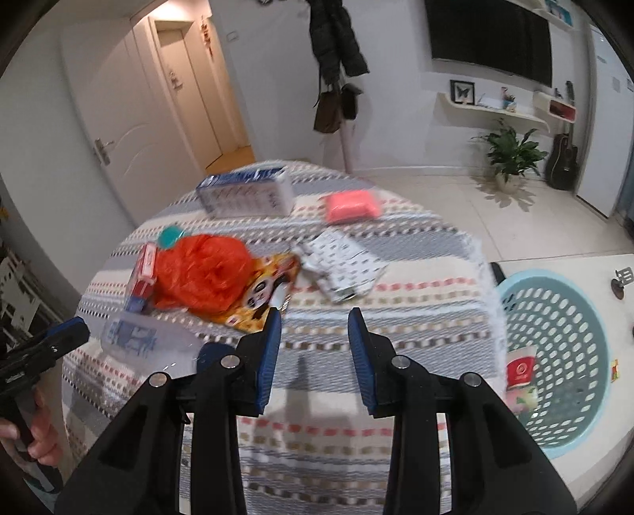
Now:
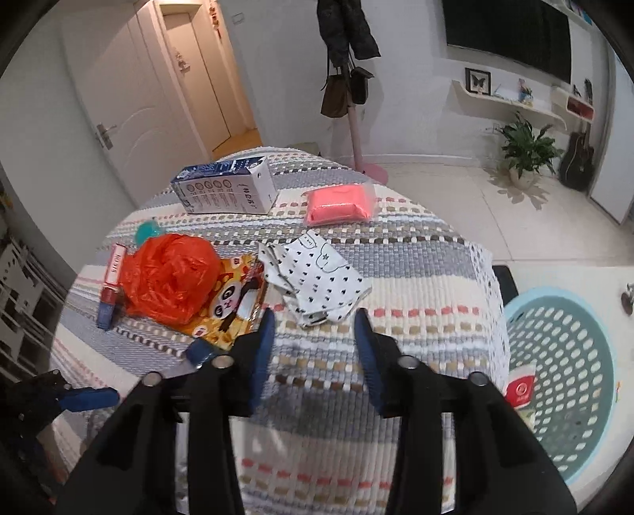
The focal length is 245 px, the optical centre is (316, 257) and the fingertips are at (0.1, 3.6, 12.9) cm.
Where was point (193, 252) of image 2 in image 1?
[230, 248]
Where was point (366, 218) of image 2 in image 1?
[375, 216]
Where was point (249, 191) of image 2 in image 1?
[273, 196]
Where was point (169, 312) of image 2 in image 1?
[209, 300]
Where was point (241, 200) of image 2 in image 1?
[264, 204]
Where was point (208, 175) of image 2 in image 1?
[234, 182]
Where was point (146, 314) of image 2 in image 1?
[183, 305]
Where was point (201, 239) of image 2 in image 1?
[231, 238]
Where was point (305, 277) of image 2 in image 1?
[332, 263]
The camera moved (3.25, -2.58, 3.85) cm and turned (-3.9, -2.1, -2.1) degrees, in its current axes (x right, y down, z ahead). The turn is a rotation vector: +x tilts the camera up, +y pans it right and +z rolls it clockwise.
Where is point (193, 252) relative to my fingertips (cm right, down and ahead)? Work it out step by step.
Same point in image 1: (230, 248)
Lens distortion: too large to triangulate
Depth ≈ 19.2 cm
Right of the camera ≈ -10.5 cm
Down from the camera ≈ -0.4 cm
From the fingertips = (right, down, depth) - fingertips = (-10.5, -0.4, 19.2) - (0.1, 3.6, 12.9) = (-10.6, -4.0, 6.3) cm
Would the fingertips close on that exact spot? no
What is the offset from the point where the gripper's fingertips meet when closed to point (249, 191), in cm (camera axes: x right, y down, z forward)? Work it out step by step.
Same point in image 1: (273, 196)
Lens distortion: too large to triangulate
Depth ≈ 24.2 cm
Right of the camera ≈ -7.0 cm
Down from the camera ≈ -6.9 cm
From the fingertips = (right, down, depth) - fingertips = (-7.0, -6.9, 24.2) - (0.1, 3.6, 12.9) = (-7.1, -10.5, 11.3) cm
Would the fingertips close on that exact spot? no
